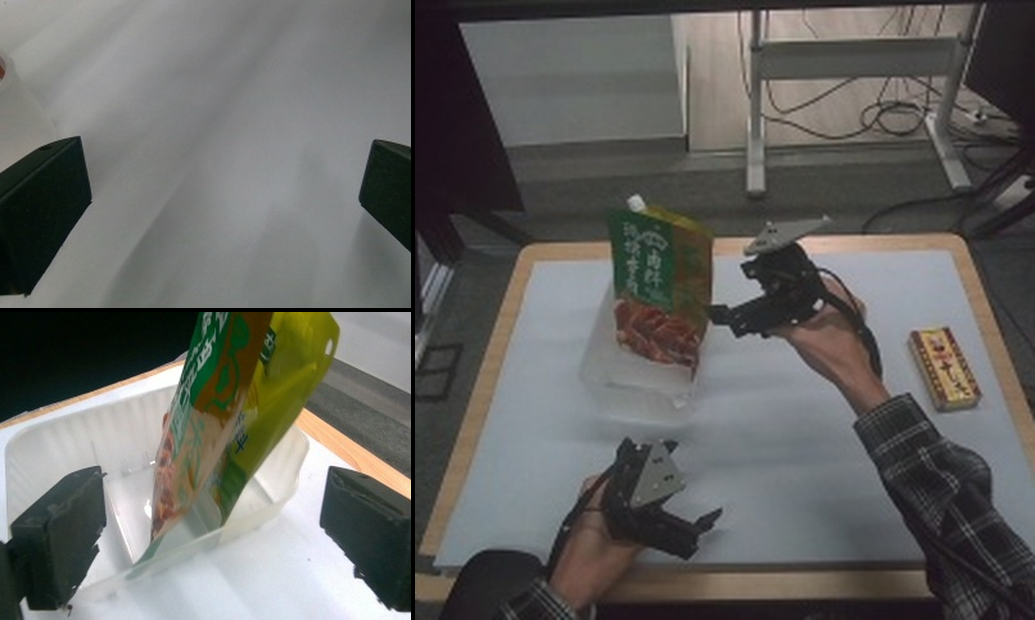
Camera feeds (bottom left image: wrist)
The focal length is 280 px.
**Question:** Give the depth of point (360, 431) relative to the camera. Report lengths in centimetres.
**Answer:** 135.5 cm.

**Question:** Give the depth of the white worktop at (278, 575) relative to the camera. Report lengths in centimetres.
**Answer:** 25.4 cm.

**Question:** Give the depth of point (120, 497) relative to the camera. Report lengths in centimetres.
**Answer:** 30.2 cm.

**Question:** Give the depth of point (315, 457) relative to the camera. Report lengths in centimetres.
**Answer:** 34.9 cm.

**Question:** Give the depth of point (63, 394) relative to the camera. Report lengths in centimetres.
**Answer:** 123.3 cm.

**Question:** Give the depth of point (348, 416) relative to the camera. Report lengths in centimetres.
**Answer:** 142.9 cm.

